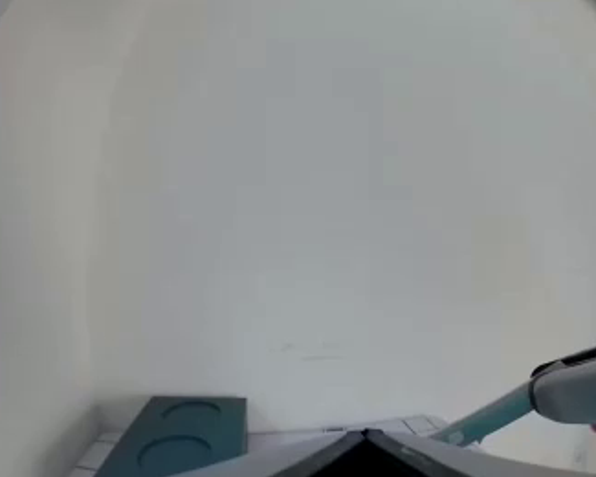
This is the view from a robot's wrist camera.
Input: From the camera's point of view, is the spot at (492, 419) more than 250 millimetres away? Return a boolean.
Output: false
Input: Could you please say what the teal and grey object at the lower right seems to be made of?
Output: It seems to be made of plastic.
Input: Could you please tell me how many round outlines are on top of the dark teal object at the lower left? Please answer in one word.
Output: Two
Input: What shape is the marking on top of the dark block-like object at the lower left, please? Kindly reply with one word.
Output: Circles
